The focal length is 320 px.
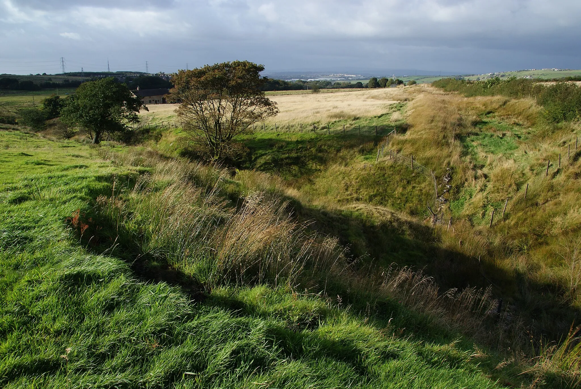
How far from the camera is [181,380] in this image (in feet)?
9.19

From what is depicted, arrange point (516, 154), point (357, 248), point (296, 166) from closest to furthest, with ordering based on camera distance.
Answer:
point (357, 248) → point (516, 154) → point (296, 166)

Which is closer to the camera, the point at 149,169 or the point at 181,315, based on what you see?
the point at 181,315

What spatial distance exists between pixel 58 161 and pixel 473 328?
13389 millimetres

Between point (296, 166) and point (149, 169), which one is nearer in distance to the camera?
point (149, 169)

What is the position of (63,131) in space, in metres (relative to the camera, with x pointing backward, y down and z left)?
(-41.44, -8.32, 29.90)

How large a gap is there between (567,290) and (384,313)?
10.2 meters

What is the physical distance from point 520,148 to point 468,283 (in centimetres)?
1475

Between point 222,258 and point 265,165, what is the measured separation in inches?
825

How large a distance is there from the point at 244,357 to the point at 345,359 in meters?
1.11

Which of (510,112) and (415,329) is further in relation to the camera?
(510,112)

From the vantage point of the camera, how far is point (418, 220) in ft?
56.2

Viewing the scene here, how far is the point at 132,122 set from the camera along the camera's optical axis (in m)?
37.6

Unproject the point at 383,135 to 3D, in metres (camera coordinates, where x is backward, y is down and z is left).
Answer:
(-26.20, -4.88, -7.75)

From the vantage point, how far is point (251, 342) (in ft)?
10.7

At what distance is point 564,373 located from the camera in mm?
4289

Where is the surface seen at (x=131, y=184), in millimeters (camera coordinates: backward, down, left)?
(-8547, -262, 4313)

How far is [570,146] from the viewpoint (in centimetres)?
1870

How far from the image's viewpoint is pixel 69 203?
5.75m

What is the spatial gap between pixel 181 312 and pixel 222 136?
23785 mm

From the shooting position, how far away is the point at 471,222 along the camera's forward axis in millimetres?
16875

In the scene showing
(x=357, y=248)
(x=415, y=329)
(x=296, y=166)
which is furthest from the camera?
(x=296, y=166)

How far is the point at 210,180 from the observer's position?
38.2 feet
